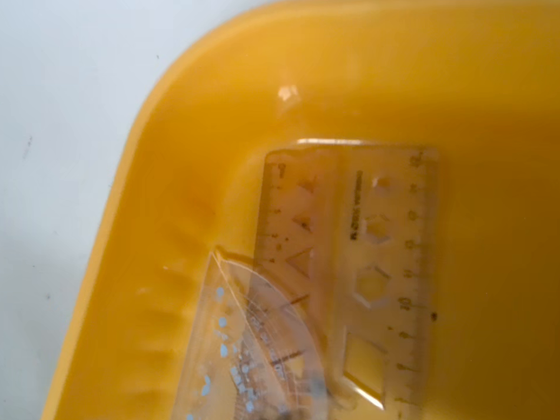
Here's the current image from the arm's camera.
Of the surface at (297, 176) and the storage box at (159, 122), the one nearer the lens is the storage box at (159, 122).
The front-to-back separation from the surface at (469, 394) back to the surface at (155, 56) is 7 centimeters.
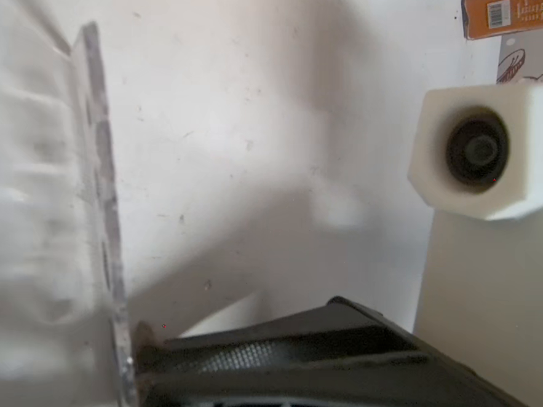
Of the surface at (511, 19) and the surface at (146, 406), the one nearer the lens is the surface at (146, 406).
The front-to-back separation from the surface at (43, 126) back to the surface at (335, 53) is 12 centimeters.
